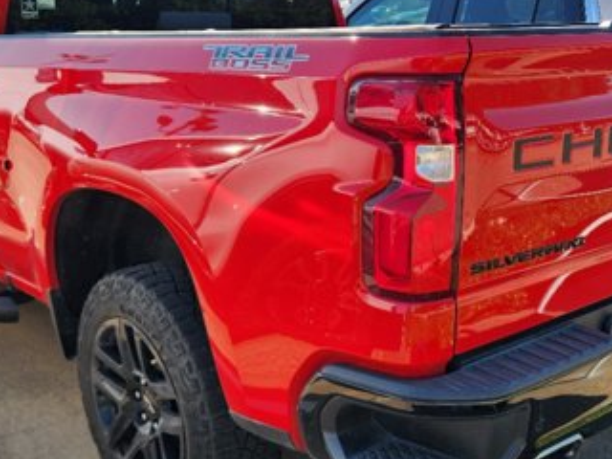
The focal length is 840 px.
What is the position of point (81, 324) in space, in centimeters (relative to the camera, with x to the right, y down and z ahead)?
(-76, 32, 284)

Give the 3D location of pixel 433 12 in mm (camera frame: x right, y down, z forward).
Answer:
(891, -1514, 5881)

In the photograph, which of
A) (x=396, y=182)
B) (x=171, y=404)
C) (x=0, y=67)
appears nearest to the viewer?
(x=396, y=182)

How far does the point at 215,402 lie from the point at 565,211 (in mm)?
1070

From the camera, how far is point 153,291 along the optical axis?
2447mm

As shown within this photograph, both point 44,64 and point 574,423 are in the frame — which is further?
point 44,64

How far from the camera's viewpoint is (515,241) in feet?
6.28

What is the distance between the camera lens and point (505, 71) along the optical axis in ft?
5.90

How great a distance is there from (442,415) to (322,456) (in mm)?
349

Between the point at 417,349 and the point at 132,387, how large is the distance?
1.19 m

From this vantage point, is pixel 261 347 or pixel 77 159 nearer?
pixel 261 347

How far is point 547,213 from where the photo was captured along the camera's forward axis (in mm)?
1967

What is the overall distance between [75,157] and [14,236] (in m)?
0.74

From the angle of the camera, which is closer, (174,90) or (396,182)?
(396,182)

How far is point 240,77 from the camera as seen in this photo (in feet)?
6.69

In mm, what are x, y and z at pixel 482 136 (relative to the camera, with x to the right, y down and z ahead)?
(376, -196, 1778)

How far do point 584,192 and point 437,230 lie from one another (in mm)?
518

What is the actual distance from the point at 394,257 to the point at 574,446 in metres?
0.75

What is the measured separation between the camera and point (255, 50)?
2.02 m

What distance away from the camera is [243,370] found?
2.14 metres

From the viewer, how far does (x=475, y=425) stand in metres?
1.78

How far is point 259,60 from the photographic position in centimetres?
199

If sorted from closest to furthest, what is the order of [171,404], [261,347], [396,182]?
1. [396,182]
2. [261,347]
3. [171,404]
